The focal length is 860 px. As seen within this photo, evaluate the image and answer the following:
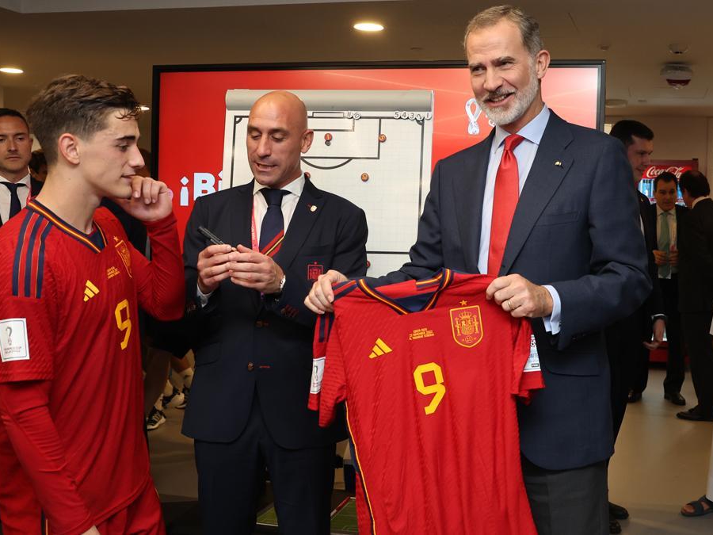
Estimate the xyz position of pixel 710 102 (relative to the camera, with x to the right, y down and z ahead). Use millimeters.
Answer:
(4176, -1945, 10098)

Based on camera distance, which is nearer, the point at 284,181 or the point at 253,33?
the point at 284,181

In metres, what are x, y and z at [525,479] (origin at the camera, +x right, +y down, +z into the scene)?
(0.42, 0.52, 2.11)

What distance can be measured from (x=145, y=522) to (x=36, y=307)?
24.5 inches

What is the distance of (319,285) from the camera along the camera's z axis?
2.13 metres

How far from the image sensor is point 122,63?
8.11 metres

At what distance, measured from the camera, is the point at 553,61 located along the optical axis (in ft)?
11.5

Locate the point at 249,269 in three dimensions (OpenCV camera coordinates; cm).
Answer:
(-28, 0, 223)

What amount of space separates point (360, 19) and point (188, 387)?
3206 mm

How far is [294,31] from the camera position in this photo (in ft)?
21.3

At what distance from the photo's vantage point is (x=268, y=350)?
8.12 ft

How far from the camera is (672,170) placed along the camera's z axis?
10676 mm

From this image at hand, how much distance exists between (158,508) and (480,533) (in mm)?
808

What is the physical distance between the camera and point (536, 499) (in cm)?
209

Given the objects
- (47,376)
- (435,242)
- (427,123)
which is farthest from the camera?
(427,123)

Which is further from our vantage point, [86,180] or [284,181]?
[284,181]

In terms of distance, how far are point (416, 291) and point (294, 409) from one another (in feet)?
2.04

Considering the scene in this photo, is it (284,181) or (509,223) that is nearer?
(509,223)

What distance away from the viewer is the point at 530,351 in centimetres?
201

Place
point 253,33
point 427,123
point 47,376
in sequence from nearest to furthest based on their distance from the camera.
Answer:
point 47,376 → point 427,123 → point 253,33

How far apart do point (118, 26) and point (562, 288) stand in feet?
17.8

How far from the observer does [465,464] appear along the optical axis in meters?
2.05

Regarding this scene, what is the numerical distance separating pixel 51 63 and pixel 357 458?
713 cm
